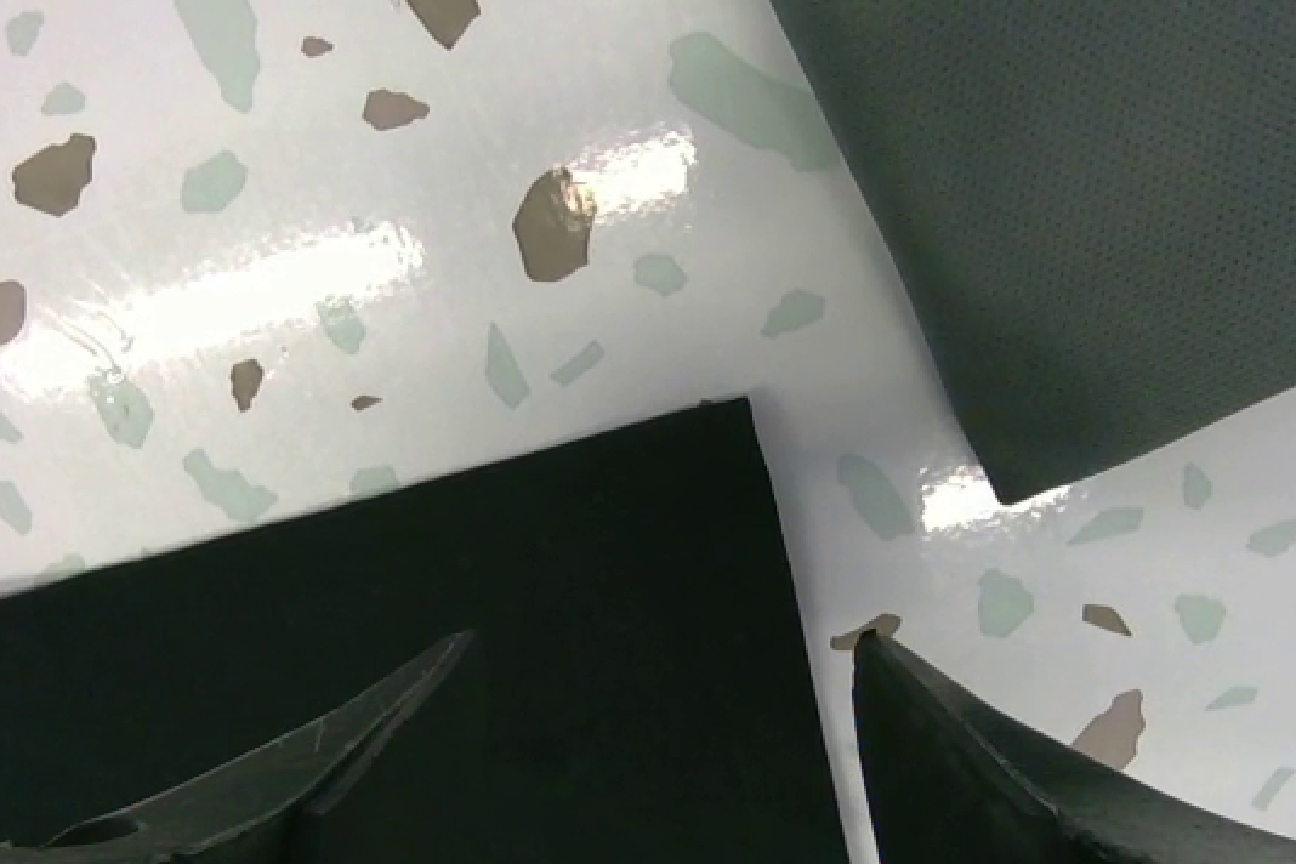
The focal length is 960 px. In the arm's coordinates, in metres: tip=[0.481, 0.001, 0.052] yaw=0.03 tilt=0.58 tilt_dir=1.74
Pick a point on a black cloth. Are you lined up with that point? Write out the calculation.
Black cloth: at (1144, 161)
Where the gripper would land: (685, 574)
Gap right in the picture ≈ 0.066 m
Gap up in the picture ≈ 0.073 m
Picture right, in the arm's axes = (cos(yaw), sin(yaw)) = (cos(0.03), sin(0.03)) = (1.000, 0.030)
Picture up, in the arm's axes = (-sin(yaw), cos(yaw)) = (-0.030, 1.000)
Move = gap right × picture right + gap up × picture up = 0.066 × (1.000, 0.030) + 0.073 × (-0.030, 1.000) = (0.064, 0.075) m
New position = tip + move = (0.481, 0.001) + (0.064, 0.075) = (0.545, 0.076) m
Distance to move = √(0.064² + 0.075²) = 0.099 m
Lined up (within 0.02 m)? 0.099 ≥ 0.02, so no
